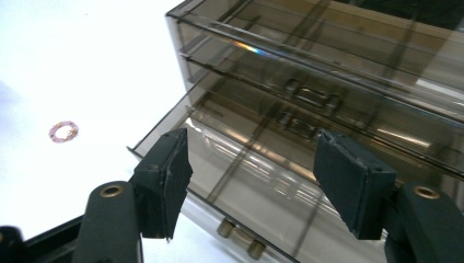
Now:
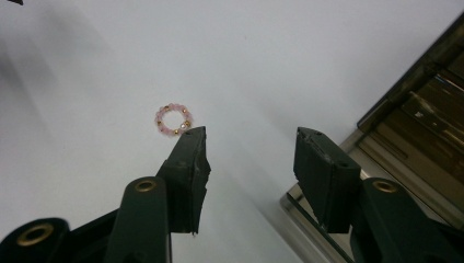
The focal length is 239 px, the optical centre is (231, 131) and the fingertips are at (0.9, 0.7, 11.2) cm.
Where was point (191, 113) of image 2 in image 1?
[77, 124]
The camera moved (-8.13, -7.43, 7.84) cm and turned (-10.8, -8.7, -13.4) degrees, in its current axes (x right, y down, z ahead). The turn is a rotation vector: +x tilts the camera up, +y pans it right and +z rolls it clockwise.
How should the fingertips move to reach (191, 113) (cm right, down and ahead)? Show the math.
Match in image 1: (77, 124)
Lens distortion: small
Corrected for the turn = (77, 124) rotated by (10.8, 8.7, 13.4) degrees = (130, 51)
Disparity in y = 51 - 113 = -62 px
Pixels from centre = 51 - 131 = -80 px
Depth = (focal length · move down - pixels from centre · move ahead) / disparity = (239 · (-7.43) - (-80) · 7.84) / (-62) = (-1775.77 - (-627.2)) / (-62) = -1148.57 / (-62) = 18.5 cm
Right of the camera = (x - centre x) · depth / focal length = (191 - 231) · 18.5 / 239 = -3.1 cm
Down from the camera = (y - centre y) · depth / focal length = (113 - 131) · 18.5 / 239 = -1.4 cm
From the fingertips = (right, down, depth) - fingertips = (-3.1, -1.4, 18.5) - (0.9, 0.7, 11.2) = (-4.0, -2.1, 7.3) cm
Between the fingers? no
